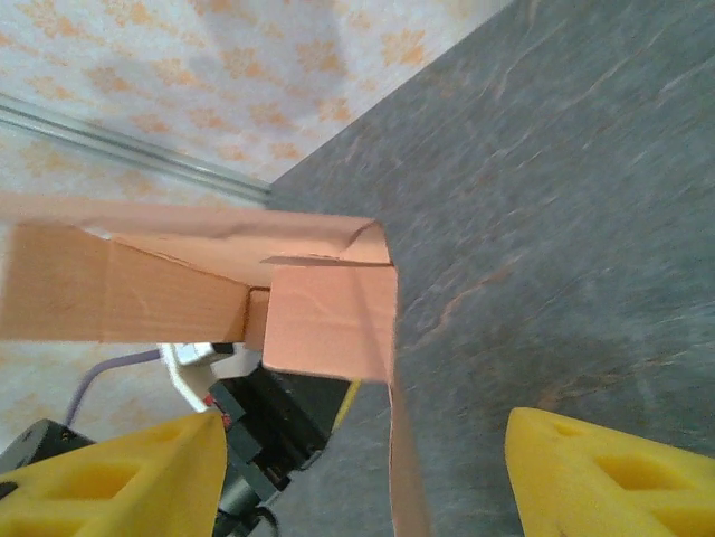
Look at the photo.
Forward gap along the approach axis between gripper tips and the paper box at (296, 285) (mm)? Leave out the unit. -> 59
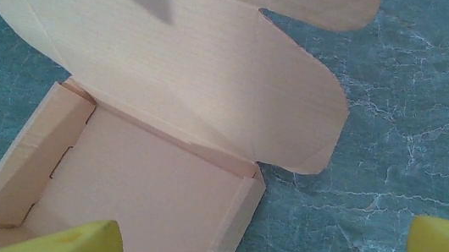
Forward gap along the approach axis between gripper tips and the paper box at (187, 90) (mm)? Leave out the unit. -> 82
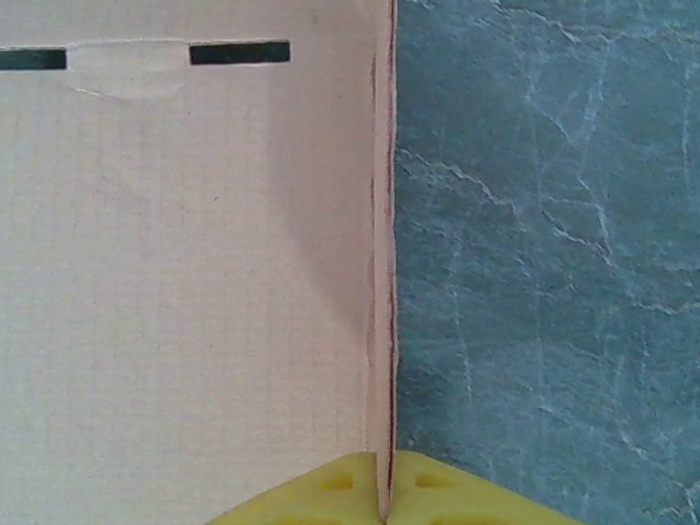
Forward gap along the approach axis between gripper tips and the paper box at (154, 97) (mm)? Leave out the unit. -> 66
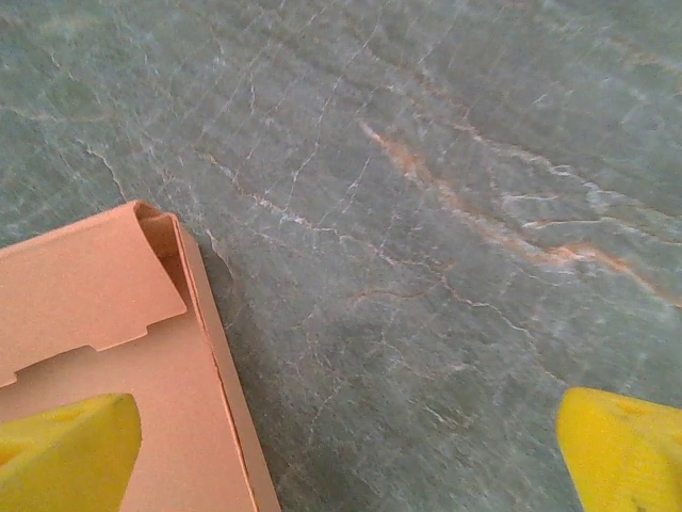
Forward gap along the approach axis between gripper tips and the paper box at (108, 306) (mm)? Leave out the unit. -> 44
